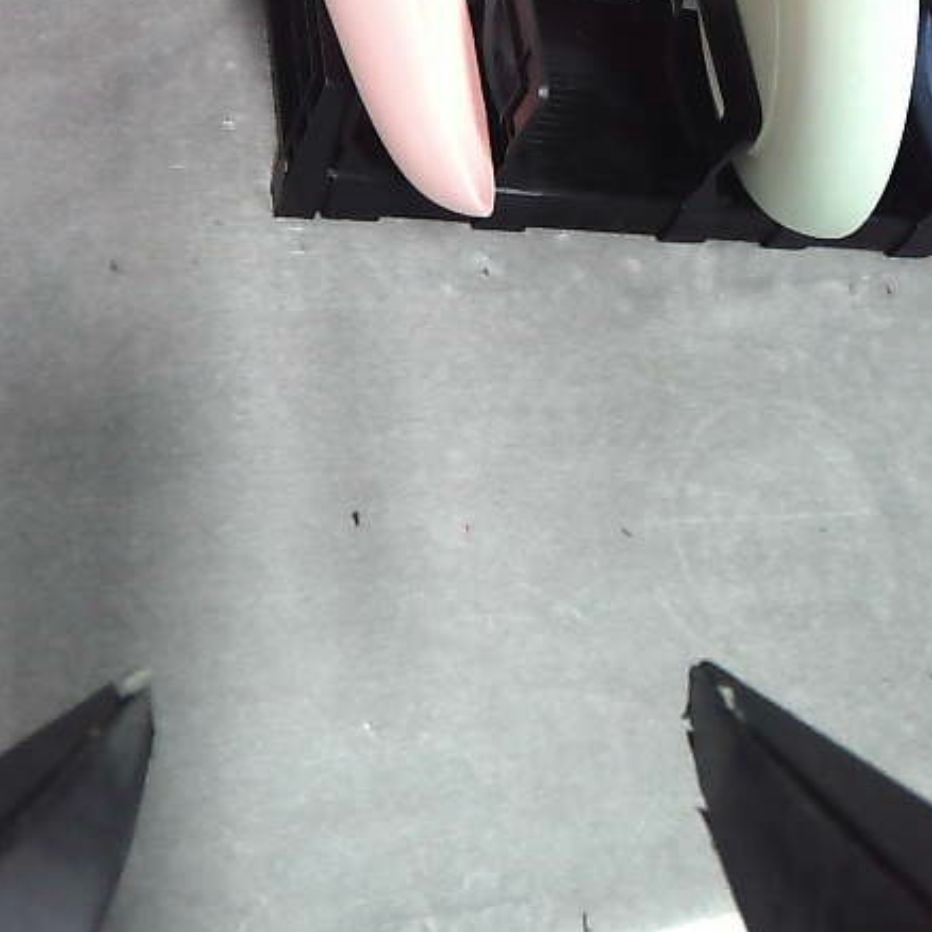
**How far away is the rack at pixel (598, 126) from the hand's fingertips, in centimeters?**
35

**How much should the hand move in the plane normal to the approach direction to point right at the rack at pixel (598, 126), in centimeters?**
8 to the right; 6 up

